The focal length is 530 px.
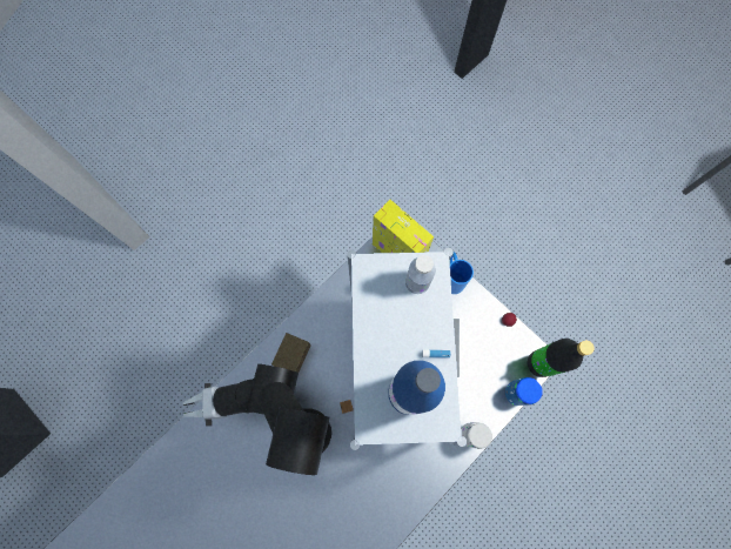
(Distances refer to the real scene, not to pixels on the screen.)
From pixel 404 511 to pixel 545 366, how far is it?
49.9 cm

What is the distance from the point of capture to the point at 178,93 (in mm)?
2660

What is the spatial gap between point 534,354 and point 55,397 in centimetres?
198.6

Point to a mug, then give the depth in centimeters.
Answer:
(460, 274), 146.3 centimeters

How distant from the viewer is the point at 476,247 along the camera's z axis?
244.0 centimetres

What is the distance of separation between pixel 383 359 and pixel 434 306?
0.451ft

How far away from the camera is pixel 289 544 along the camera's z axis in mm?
1282

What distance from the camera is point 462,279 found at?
1.459 meters

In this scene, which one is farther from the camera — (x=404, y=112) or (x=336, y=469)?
(x=404, y=112)

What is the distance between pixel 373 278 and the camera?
3.301 ft

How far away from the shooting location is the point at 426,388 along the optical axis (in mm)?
655

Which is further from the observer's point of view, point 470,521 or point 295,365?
point 470,521

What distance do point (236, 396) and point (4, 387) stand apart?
5.546ft

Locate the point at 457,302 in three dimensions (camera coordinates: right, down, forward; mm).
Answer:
(254, 78, 1445)

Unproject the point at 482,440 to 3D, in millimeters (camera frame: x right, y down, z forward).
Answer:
(275, 390, 1234)

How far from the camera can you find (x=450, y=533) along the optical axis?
6.923 ft

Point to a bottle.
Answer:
(558, 357)

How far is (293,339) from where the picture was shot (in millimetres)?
1362

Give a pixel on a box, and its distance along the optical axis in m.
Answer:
(398, 232), 1.272 m

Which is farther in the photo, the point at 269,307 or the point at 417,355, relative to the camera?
the point at 269,307
